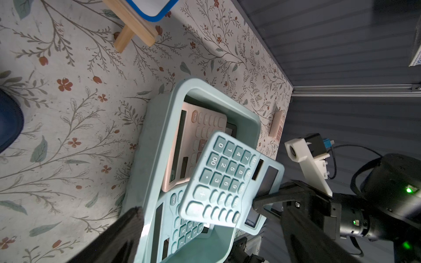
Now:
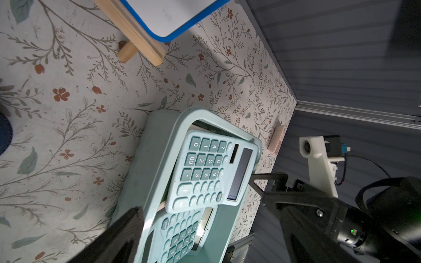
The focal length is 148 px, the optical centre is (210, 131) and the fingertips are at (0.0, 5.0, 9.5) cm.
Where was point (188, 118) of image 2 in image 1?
[183, 85]
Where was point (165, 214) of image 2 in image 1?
[172, 189]
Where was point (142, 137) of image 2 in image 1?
[143, 125]
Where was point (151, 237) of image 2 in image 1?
[160, 211]
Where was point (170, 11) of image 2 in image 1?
out of view
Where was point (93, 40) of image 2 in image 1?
[90, 32]
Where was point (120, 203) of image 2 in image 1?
[128, 192]
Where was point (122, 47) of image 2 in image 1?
[117, 37]
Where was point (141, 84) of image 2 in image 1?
[138, 73]
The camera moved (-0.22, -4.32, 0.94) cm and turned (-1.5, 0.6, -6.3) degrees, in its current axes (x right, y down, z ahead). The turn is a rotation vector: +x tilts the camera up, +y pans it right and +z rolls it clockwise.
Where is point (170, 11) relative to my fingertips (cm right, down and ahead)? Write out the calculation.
In image 1: out of view, so can't triangulate
Estimated depth: about 14.5 cm
Right of the camera: about -3.9 cm
Down from the camera: about -11.0 cm
From the fingertips = (right, down, depth) - fingertips = (-3.9, -11.0, 14.5) - (0.0, 5.0, 9.5) = (-3.9, -16.0, 5.0) cm
Would closing now pinch that exact spot? no
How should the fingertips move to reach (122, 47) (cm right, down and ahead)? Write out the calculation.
In image 1: (117, 37)
Lens distortion: small
Corrected for the turn = (117, 37) rotated by (1.5, -0.6, 6.3) degrees = (124, 21)
Parallax in y = 21 - 47 = -26 px
Pixels from centre = 21 - 131 = -110 px
Depth = (focal length * move down - pixels from centre * move ahead) / parallax = (148 * (-4.32) - (-110) * 0.94) / (-26) = (-639.36 - (-103.4)) / (-26) = -535.96 / (-26) = 20.6 cm
Right of the camera: about -12.2 cm
Down from the camera: about -11.0 cm
From the fingertips = (right, down, depth) - fingertips = (-12.2, -11.0, 20.6) - (0.0, 5.0, 9.5) = (-12.2, -16.0, 11.1) cm
Would closing now pinch that exact spot? no
